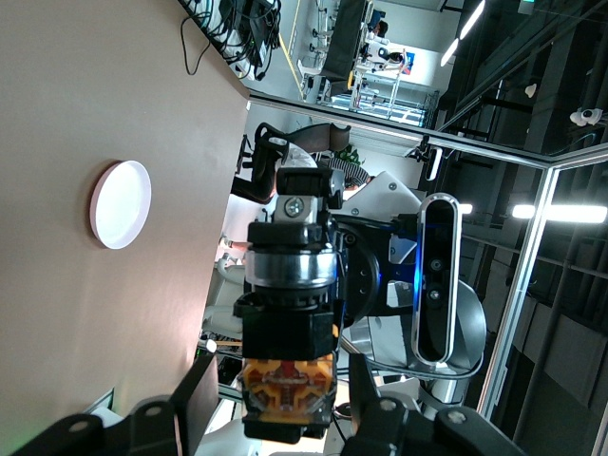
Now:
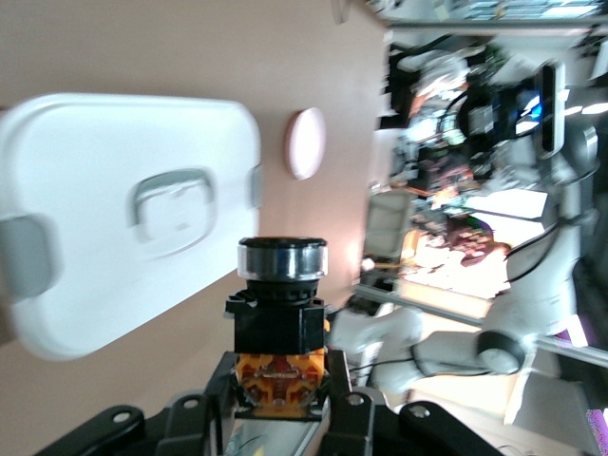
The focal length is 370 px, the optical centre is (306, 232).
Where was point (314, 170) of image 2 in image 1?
[131, 238]
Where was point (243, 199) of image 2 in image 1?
out of view
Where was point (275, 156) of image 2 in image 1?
[66, 216]
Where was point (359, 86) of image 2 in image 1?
[210, 150]
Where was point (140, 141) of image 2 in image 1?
out of view
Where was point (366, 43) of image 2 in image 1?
[222, 106]
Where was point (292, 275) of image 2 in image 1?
moved
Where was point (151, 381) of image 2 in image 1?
out of view
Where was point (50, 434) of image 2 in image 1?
out of view
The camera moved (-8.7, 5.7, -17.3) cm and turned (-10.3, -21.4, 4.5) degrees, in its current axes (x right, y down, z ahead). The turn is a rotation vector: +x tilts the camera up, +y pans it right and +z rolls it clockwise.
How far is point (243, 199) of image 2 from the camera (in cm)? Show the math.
Match in image 1: out of view, so can't triangulate
Estimated depth ≈ 54.4 cm
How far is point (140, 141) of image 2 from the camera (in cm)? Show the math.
Match in image 1: out of view, so can't triangulate
Estimated depth ≈ 35.7 cm
